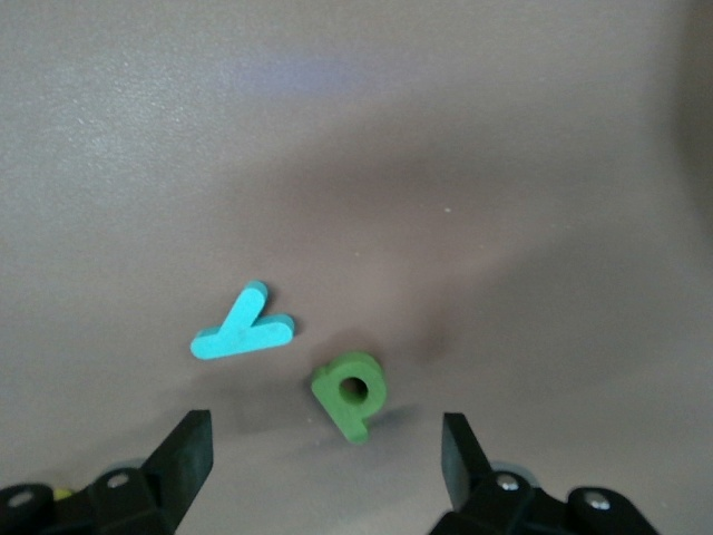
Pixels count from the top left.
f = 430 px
Prompt: what depth is the surface at column 142, row 404 at
Tell me briefly.
Response: 159mm from the camera.

Prompt: Are the camera and the surface at column 69, row 256 more than 200mm apart?
Response: No.

Prompt: what is distance of the surface at column 492, row 288 to the camera
Tell me briefly.
Response: Roughly 154mm from the viewpoint.

